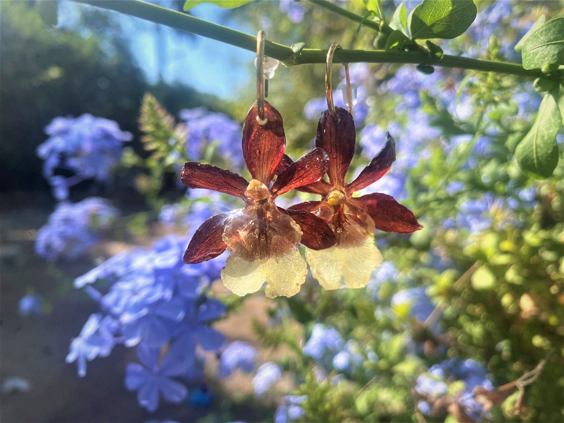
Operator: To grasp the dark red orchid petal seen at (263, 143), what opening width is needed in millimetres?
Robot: Around 10mm
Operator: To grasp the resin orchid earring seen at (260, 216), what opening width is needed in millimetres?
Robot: Around 33mm
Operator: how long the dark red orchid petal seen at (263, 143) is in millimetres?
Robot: Around 18mm
